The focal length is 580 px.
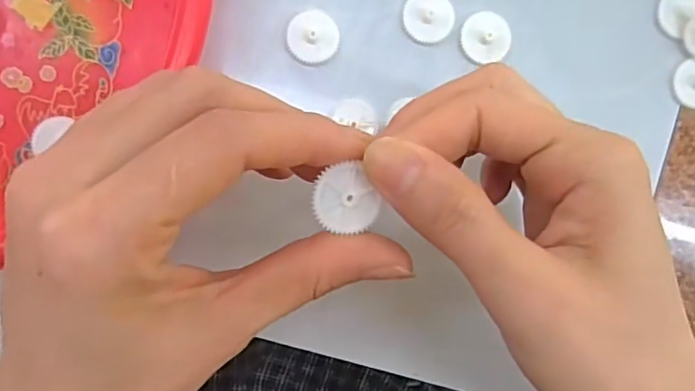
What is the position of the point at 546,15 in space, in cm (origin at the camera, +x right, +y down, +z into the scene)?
(8.6, -7.8, 24.9)

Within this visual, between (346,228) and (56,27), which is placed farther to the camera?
(56,27)

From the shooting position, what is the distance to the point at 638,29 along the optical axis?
252 millimetres

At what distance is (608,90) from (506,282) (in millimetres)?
139

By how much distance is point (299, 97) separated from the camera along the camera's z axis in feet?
0.789

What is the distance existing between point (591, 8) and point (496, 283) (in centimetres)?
15.7

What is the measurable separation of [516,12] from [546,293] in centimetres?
14.5

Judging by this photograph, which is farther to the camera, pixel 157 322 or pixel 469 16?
pixel 469 16

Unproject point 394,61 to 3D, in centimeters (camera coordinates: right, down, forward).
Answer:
(2.0, -5.7, 24.7)

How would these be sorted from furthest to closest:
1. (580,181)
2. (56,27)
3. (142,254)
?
1. (56,27)
2. (580,181)
3. (142,254)

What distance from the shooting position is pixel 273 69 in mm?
240

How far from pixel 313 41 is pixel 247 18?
0.028 meters

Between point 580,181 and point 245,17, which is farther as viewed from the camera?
point 245,17

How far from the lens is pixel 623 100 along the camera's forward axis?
251 millimetres

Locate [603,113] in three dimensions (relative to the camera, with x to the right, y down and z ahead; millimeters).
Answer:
(111, -36, 250)

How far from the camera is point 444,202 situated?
155 mm

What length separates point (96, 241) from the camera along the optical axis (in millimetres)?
131

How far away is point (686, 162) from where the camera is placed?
0.255 meters

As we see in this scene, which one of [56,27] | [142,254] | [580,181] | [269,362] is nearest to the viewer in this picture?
[142,254]

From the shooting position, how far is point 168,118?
14.6 centimetres

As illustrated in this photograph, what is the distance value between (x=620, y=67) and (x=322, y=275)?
17.0 cm

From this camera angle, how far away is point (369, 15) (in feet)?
0.809

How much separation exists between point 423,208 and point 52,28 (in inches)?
6.70
